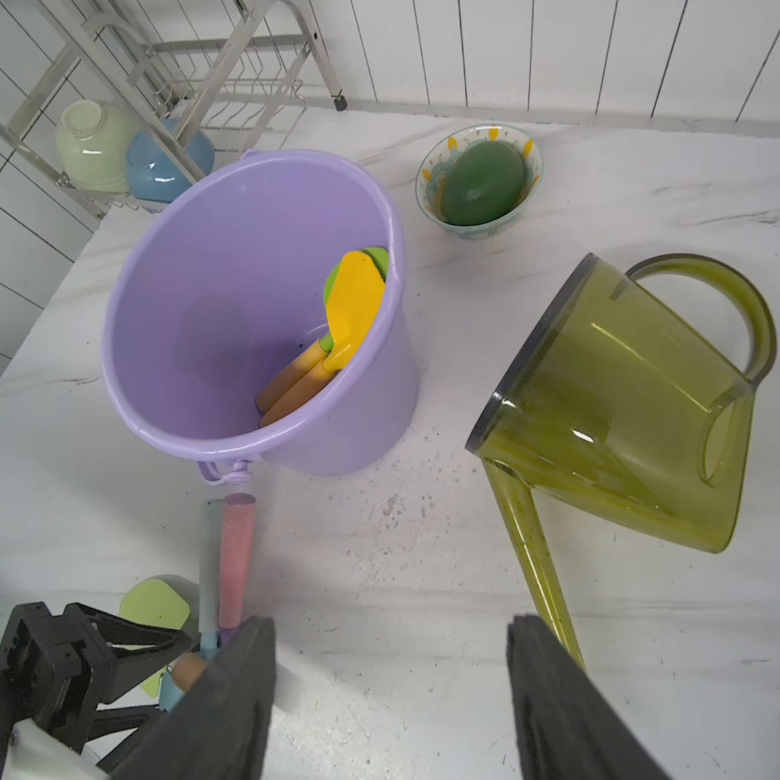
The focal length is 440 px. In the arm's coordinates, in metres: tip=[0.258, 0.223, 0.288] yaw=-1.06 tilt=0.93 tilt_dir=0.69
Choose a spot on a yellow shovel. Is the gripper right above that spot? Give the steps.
Yellow shovel: at (355, 296)
Spot straight below the gripper: (477, 620)
Offset right in the picture ~ -0.063 m
Offset up in the picture ~ 0.197 m
Picture right, in the arm's axes = (cos(yaw), sin(yaw)) = (cos(-1.06), sin(-1.06)) = (0.489, -0.872)
Picture up, in the arm's axes = (-sin(yaw), cos(yaw)) = (0.872, 0.489)
Move = offset right * picture right + offset up * picture up = -0.063 * (0.489, -0.872) + 0.197 * (0.872, 0.489) = (0.141, 0.151) m
Target = tip + move = (0.258, 0.223) + (0.141, 0.151) = (0.399, 0.374) m
Distance to move = sqrt(0.141**2 + 0.151**2) = 0.207 m
Lined up (within 0.02 m)? 0.207 >= 0.02, so no
